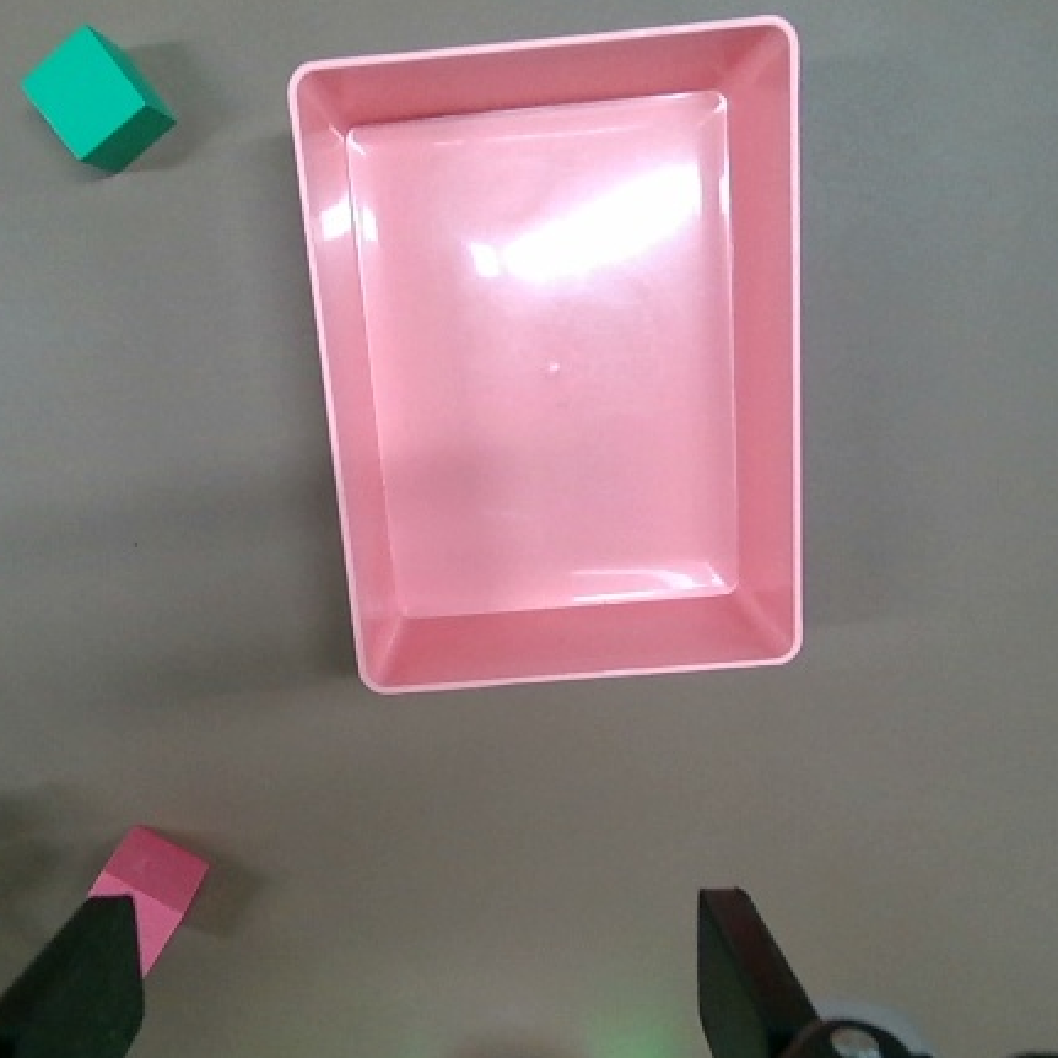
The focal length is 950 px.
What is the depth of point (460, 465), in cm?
59.0
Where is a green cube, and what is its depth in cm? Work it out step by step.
Position in the image: (99, 99)
Edges: (57, 134), (138, 69)
Apparent size = sqrt((138 - 57)^2 + (134 - 69)^2) = 104 px
Physical size ≈ 5.5 cm
Depth = focal length * physical size / apparent size = 950 * 5.5 / 104 = 50.2 cm
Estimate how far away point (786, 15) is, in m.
0.519
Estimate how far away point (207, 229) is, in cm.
55.7
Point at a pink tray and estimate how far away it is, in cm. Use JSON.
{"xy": [551, 359], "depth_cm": 57.1}
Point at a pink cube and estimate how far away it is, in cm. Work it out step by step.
Position in the image: (150, 889)
Edges: (104, 870), (180, 920)
Apparent size = sqrt((180 - 104)^2 + (920 - 870)^2) = 91 px
Physical size ≈ 5.9 cm
Depth = focal length * physical size / apparent size = 950 * 5.9 / 91 = 61.6 cm
